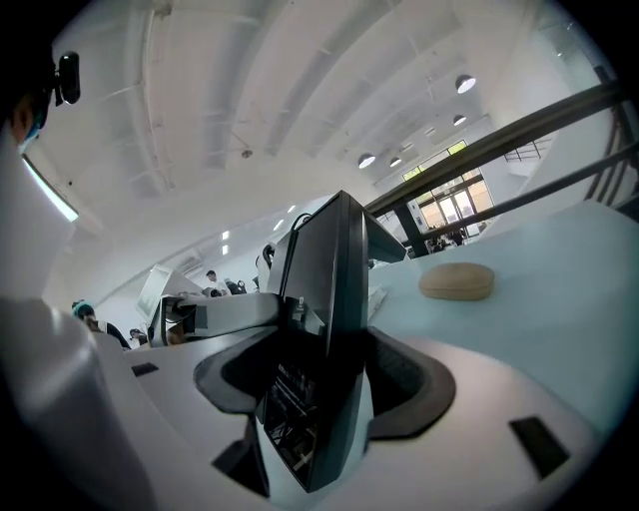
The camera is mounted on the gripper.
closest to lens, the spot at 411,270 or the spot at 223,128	the spot at 411,270
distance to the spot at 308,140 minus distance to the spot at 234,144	1.14 m
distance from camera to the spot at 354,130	3.63 m
